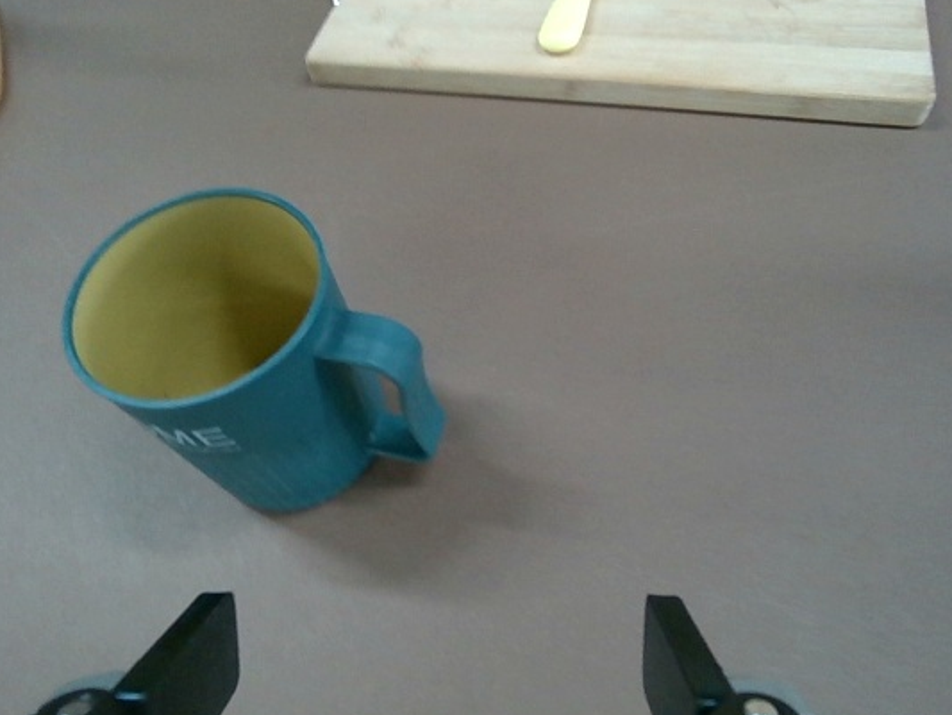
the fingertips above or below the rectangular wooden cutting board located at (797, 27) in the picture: below
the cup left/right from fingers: 9.6 centimetres to the left
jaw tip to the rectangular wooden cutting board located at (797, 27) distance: 36.1 centimetres
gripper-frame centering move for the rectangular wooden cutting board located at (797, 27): 17.5 centimetres to the right; 22.7 centimetres up
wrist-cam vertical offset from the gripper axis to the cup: 7.3 centimetres up
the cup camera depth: 26.9 centimetres
